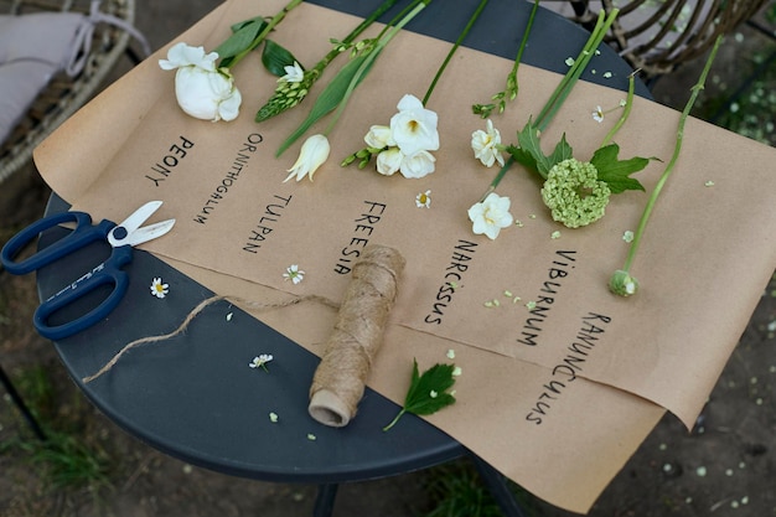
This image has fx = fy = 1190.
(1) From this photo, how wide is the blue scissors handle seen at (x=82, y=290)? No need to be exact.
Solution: I'd put it at 44 mm.
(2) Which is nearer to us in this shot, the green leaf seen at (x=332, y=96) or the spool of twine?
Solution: The spool of twine, by the look of it.
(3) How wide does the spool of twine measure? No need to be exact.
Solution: Roughly 42 mm.
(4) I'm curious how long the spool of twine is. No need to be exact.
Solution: Estimated 162 mm.
